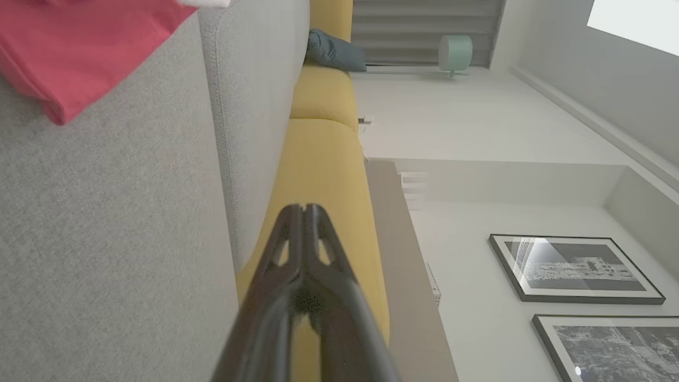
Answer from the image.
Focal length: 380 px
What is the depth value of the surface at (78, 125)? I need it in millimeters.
174 mm
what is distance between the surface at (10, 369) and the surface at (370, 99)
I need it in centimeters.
293.5 cm
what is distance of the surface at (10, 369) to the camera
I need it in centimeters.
14.1 cm
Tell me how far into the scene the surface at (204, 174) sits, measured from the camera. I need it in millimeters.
373 mm
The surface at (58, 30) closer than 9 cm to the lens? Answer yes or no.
no
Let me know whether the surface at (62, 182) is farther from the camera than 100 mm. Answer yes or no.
yes
